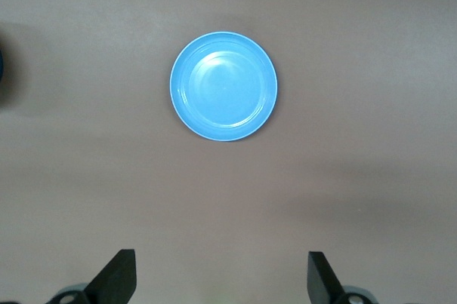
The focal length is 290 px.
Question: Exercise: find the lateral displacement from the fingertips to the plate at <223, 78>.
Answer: 2.2 cm left

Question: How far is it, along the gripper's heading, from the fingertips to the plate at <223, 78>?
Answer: 40.0 cm

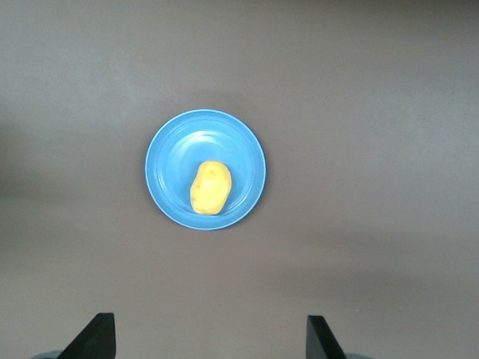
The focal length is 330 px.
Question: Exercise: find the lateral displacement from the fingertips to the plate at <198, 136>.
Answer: 4.6 cm left

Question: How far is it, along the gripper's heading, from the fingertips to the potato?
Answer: 35.4 cm

